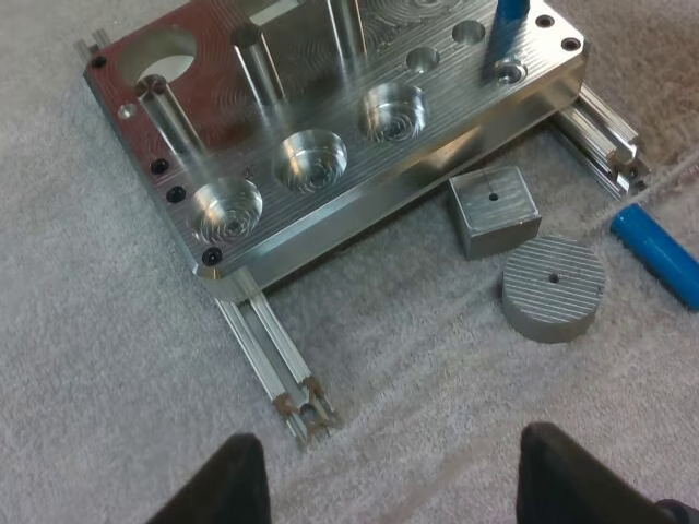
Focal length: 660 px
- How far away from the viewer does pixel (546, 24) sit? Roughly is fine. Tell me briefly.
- The depth of pixel (546, 24) is 37 centimetres.
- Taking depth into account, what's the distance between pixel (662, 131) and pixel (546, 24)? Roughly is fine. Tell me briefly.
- The direct distance between pixel (662, 131) and pixel (546, 24) works out to 10 centimetres.
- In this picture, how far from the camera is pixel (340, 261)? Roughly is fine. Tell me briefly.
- Seen from the camera, pixel (340, 261) lies at a depth of 39 centimetres.
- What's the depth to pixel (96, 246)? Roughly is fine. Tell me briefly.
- The estimated depth of pixel (96, 246) from the camera is 42 centimetres.
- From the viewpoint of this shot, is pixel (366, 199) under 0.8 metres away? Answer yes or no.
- yes
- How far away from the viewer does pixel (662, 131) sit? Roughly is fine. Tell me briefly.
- Pixel (662, 131) has a depth from the camera of 40 centimetres.
